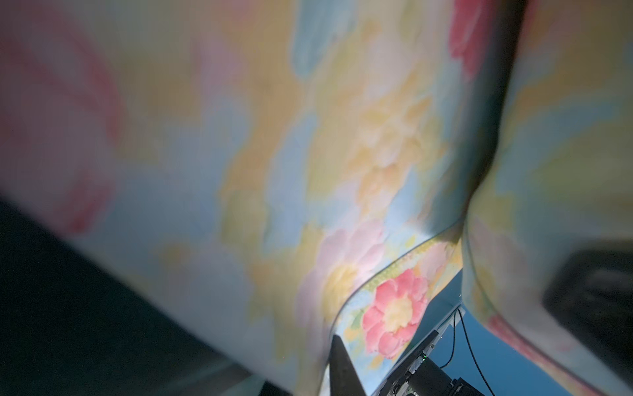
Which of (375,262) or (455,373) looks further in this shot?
(455,373)

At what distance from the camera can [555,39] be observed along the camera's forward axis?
0.171 feet

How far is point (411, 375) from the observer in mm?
407

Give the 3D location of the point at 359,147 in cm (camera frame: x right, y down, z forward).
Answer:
(1.2, -1.6, 5.6)

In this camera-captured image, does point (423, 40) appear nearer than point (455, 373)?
Yes

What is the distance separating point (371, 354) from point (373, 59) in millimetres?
134

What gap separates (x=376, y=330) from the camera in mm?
123

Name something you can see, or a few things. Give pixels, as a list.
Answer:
- cloth (309, 154)

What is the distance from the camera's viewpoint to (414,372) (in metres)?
0.41

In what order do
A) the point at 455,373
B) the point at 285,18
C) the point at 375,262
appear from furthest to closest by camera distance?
the point at 455,373 > the point at 375,262 > the point at 285,18

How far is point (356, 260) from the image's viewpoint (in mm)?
92

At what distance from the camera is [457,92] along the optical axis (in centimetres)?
6.4

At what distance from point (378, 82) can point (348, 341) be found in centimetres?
10.4

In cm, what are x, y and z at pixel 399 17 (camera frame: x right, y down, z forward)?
(1.8, -3.8, 4.6)

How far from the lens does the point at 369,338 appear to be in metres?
0.12

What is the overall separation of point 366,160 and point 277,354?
0.234ft

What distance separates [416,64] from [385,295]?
0.324ft

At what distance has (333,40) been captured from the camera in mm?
44
